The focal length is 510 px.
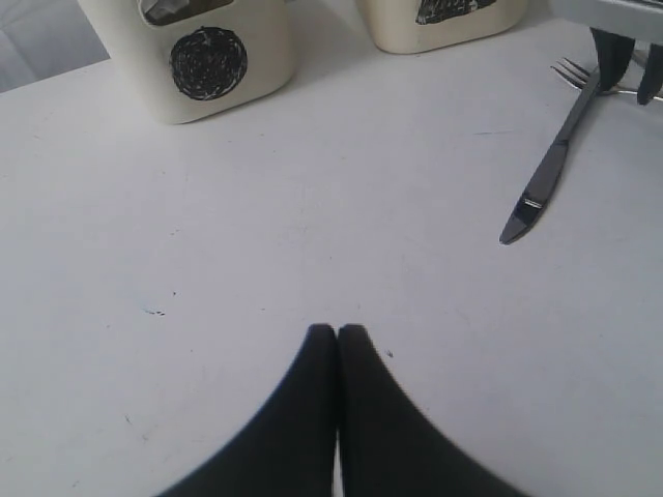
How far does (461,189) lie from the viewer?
35.0 cm

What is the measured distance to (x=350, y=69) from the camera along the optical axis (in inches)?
19.90

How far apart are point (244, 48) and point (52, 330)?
0.274 meters

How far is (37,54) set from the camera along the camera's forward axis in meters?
0.684

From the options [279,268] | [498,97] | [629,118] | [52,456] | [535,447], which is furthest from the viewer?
[498,97]

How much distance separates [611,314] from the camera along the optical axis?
261 millimetres

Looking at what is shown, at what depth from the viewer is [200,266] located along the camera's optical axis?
34.2 centimetres

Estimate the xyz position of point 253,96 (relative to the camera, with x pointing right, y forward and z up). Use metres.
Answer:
(-0.073, 0.485, 0.122)

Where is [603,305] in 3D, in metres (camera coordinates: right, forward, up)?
(0.141, 0.265, -0.042)

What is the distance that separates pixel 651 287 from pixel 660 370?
49 millimetres

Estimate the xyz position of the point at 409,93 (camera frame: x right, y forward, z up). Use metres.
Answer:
(0.070, 0.452, 0.117)

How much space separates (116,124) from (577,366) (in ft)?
1.512

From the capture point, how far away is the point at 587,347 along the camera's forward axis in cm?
25.1

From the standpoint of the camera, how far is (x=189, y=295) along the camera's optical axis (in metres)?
0.325

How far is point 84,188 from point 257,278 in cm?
21.1

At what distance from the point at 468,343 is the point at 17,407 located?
251mm

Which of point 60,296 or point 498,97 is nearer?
point 60,296

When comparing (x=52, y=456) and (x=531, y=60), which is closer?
(x=52, y=456)

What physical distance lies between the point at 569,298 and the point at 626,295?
27mm

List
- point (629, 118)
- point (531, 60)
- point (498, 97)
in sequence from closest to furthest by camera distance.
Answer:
point (629, 118)
point (498, 97)
point (531, 60)

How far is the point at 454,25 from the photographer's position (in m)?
0.474

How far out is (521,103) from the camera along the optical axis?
411 millimetres

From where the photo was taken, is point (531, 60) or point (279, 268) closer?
point (279, 268)
